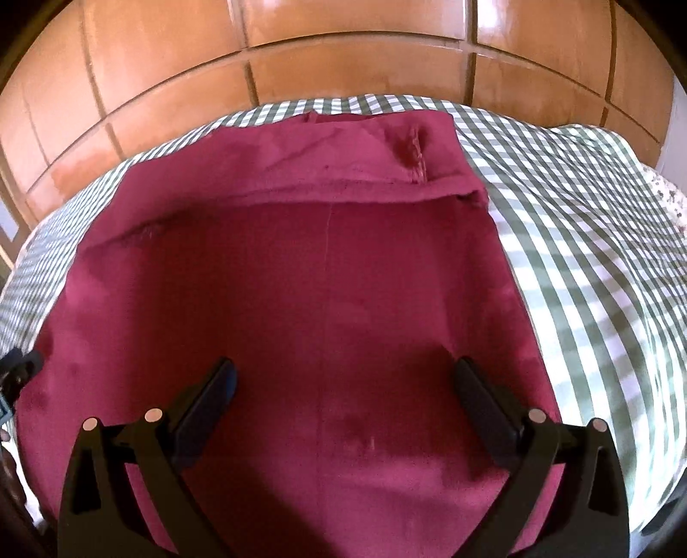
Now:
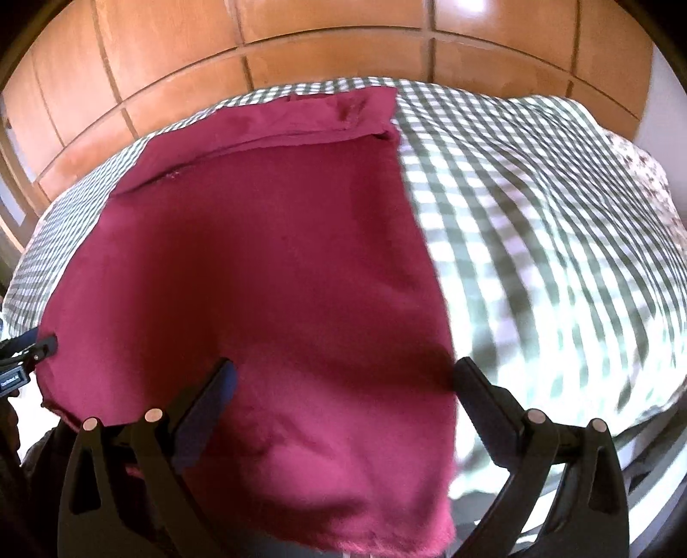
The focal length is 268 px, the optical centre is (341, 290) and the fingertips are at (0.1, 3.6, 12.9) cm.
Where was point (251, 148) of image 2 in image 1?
[266, 202]
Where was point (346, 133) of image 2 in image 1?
[417, 188]
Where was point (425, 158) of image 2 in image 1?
[524, 237]
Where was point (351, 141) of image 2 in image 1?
[426, 202]
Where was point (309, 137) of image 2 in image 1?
[357, 190]
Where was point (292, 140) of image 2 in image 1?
[329, 193]
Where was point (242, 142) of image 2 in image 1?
[250, 191]
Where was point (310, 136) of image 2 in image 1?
[358, 189]
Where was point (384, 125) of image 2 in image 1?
[470, 181]
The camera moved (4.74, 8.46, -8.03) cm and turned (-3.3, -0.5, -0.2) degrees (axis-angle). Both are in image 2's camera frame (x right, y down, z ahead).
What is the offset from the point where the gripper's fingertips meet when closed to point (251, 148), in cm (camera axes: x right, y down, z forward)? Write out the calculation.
In image 1: (266, 202)
Lens distortion: too large to triangulate
Depth by eye: about 25.4 cm
Right of the camera: about -10.0 cm
Down from the camera: about -15.7 cm
Offset = (right, down, depth) - fingertips = (-10.0, -15.7, 25.4) - (0.1, 3.6, 12.9) = (-10.1, -19.3, 12.5) cm
Between the fingers? no
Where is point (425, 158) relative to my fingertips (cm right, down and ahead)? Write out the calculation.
In image 1: (524, 237)
Lens distortion: too large to triangulate
Depth by eye: about 23.1 cm
Right of the camera: about 8.3 cm
Down from the camera: about -13.0 cm
Offset = (right, down, depth) - fingertips = (8.3, -13.0, 23.1) - (0.1, 3.6, 12.9) = (8.2, -16.6, 10.2) cm
Between the fingers? no
